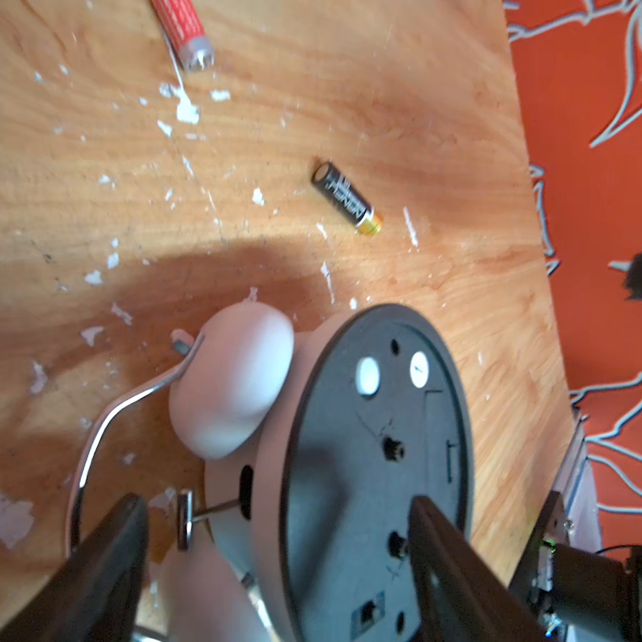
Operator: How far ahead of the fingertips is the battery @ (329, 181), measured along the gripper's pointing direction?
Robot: Still 13.1 cm.
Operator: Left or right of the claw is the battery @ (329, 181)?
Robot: My answer: right.
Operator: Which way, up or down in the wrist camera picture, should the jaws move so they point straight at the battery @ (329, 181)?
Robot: Go up to aim at the battery @ (329, 181).
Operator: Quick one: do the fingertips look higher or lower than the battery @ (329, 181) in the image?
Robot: The fingertips are lower in the image.
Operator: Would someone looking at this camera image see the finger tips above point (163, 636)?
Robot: Yes.
